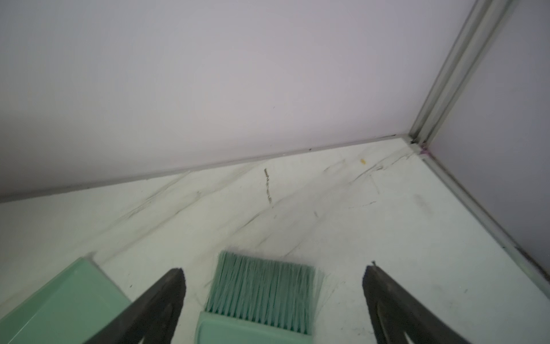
Sweeping your eyes across the image from left to right, which do you reach first, the green brush at column 261, row 291 or the green dustpan at column 65, row 300?
the green dustpan
If a strip of tape covers one side edge of the picture far enough to hide the green brush at column 261, row 291 but not the green dustpan at column 65, row 300, which edge is it on: left or right?
right
